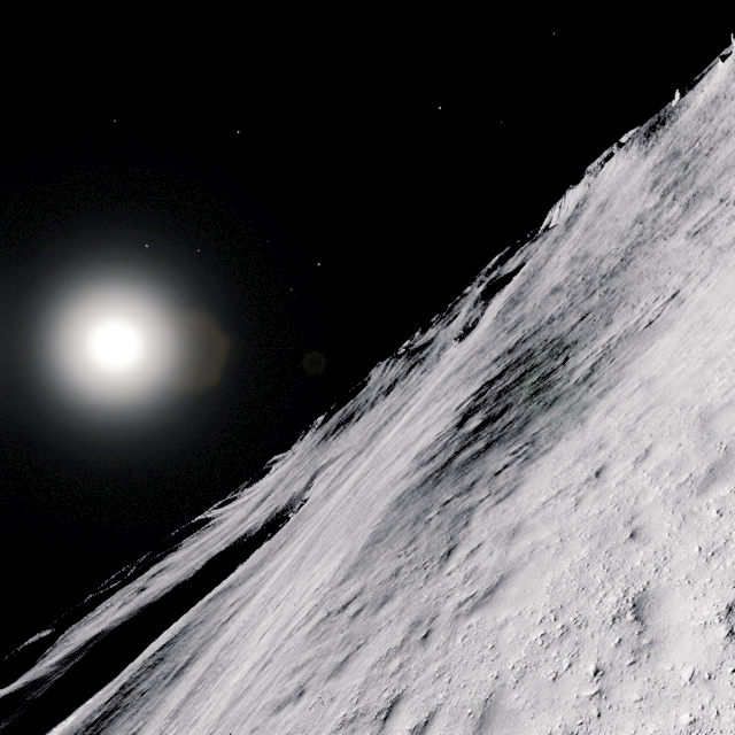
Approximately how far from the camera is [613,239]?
46.3 metres

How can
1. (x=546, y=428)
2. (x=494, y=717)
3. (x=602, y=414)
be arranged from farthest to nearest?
1. (x=546, y=428)
2. (x=602, y=414)
3. (x=494, y=717)

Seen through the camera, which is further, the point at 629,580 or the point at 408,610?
the point at 408,610

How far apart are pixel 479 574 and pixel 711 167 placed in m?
48.3

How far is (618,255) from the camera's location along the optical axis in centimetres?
3738

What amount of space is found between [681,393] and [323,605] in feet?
40.4

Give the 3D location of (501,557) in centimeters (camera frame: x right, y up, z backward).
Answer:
(273, -388, -750)

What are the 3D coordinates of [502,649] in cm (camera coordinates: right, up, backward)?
(187, -391, -509)

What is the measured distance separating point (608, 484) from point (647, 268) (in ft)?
84.3

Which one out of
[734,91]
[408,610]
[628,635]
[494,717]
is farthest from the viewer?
[734,91]

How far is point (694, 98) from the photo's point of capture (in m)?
77.3

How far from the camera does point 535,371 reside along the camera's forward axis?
22.8 meters

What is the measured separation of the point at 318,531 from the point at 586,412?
26381mm

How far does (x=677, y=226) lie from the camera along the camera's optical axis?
29.4 meters

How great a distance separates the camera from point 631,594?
4.31 meters

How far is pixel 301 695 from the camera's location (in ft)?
27.9

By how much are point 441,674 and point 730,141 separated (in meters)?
53.7

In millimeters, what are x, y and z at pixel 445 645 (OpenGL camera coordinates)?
(1313, -4716, -6223)

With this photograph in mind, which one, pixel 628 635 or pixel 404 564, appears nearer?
pixel 628 635

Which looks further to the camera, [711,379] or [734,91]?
[734,91]

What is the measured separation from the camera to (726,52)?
3024 inches

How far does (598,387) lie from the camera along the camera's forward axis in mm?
13445

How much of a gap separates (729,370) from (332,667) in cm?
1055
